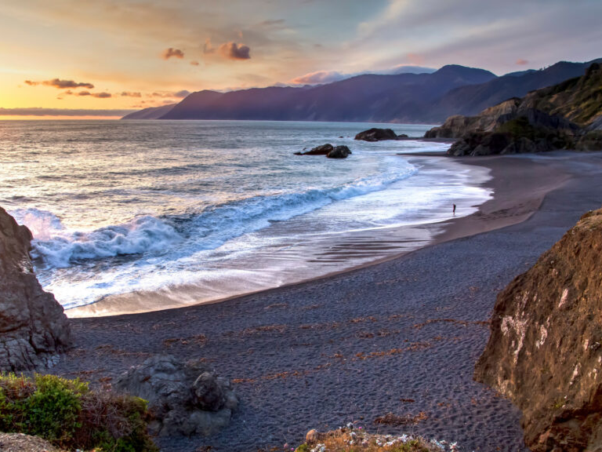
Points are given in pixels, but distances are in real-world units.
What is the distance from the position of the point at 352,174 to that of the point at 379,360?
35523mm

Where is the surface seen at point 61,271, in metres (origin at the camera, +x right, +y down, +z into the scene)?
(-8.47, 1.62, 14.69)

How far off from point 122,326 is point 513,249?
42.9 feet

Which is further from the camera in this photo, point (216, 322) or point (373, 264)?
point (373, 264)

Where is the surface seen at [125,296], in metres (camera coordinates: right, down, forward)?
(-5.24, 2.09, 12.41)

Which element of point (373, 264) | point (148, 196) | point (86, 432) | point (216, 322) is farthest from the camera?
point (148, 196)

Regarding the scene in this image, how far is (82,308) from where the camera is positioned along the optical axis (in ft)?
38.1

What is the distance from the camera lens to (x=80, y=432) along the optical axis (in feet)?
13.2

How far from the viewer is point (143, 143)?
71810 mm

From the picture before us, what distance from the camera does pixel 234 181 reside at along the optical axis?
116 feet

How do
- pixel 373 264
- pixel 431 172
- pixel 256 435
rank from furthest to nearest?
pixel 431 172
pixel 373 264
pixel 256 435

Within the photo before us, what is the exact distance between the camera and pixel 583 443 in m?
4.51

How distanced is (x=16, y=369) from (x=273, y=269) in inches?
320

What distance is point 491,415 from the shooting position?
6.18 m

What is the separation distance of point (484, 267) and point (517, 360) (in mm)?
7541

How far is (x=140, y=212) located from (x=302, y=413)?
63.6 ft

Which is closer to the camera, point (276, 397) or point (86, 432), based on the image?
point (86, 432)

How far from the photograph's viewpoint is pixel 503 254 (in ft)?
47.8

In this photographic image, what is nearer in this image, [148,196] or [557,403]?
[557,403]

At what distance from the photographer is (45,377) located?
4.03 meters

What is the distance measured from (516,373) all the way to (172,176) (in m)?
35.0

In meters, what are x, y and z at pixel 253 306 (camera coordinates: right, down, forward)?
(-1.27, 2.14, 11.17)

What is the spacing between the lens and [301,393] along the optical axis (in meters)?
7.21
